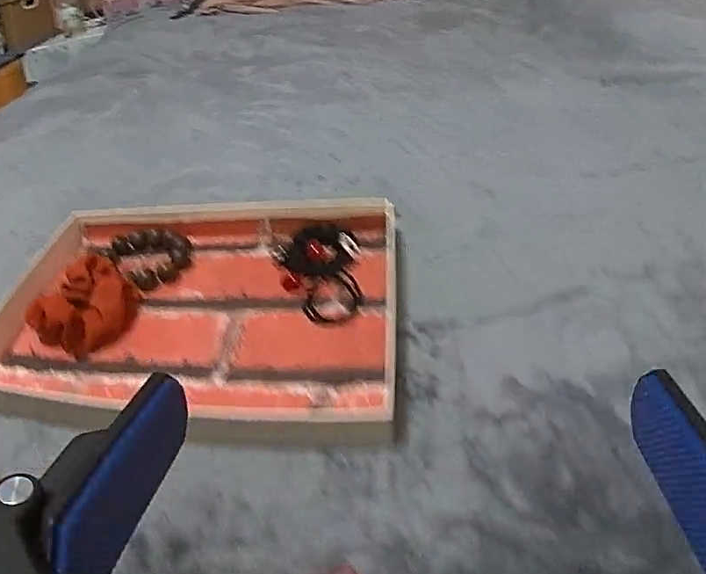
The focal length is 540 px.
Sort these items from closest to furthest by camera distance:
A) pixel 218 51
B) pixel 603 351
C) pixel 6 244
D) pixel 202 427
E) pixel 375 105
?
pixel 202 427
pixel 603 351
pixel 6 244
pixel 375 105
pixel 218 51

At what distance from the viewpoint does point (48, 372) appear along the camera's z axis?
385 millimetres

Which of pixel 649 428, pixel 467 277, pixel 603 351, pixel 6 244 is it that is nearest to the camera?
pixel 649 428

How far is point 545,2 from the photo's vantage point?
1084 mm

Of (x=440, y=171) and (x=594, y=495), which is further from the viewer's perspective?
(x=440, y=171)

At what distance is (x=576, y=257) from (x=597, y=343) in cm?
10.5

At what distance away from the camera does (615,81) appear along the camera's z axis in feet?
2.292

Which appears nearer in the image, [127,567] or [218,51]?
[127,567]

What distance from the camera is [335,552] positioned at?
0.270 meters

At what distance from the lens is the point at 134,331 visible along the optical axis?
420 mm

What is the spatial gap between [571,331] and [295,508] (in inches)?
8.92

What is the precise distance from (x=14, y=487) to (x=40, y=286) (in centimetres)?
45.6

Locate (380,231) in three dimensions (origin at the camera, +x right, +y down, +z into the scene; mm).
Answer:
(25, -51, 499)

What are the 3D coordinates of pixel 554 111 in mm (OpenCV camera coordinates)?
(278, -240, 687)

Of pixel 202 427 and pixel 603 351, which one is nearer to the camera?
pixel 202 427

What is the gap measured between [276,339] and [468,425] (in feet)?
0.517

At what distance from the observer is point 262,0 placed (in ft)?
4.822

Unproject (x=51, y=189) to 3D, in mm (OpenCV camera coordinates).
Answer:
(-412, -119, 646)

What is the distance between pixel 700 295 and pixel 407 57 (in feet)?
2.425

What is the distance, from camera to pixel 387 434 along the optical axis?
30.9 cm

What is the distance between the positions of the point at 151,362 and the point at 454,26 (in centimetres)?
103.6

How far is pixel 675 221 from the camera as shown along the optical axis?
1.393ft

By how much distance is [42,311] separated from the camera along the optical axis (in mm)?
386
